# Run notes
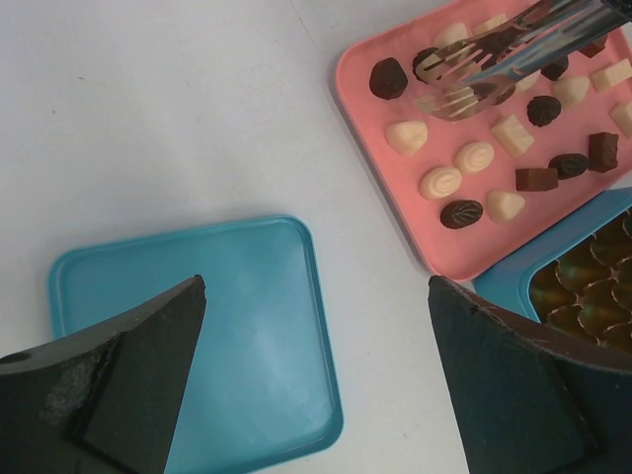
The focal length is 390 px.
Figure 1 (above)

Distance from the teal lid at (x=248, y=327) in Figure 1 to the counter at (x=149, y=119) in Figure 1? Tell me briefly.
About 17.2 cm.
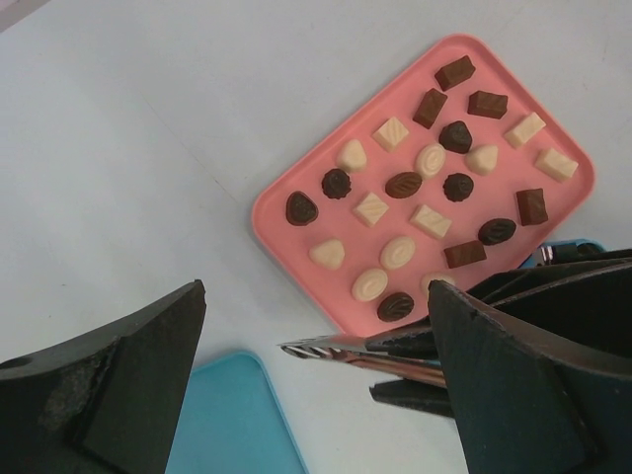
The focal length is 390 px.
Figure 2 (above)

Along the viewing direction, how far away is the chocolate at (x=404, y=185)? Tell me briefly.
Somewhere near 37.4 cm.
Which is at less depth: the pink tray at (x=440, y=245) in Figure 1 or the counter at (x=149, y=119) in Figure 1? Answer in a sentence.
The nearer one is the counter.
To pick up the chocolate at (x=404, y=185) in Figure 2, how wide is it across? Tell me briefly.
Maybe 3.4 cm.
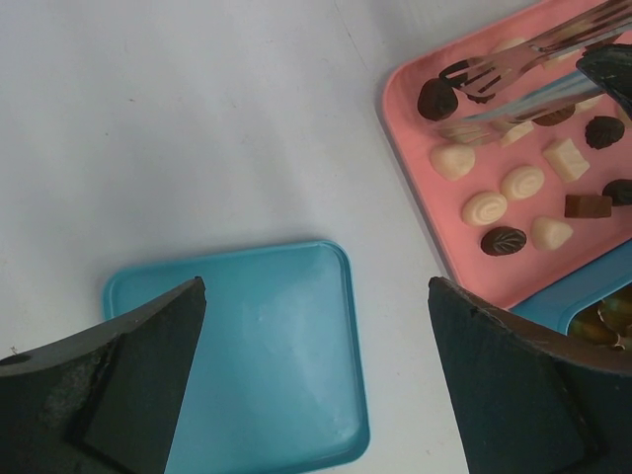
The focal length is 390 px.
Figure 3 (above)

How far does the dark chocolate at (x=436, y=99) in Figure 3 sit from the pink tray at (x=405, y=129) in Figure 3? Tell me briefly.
Around 3.3 cm.
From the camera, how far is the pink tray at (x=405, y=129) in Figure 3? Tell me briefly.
Approximately 31.3 cm.
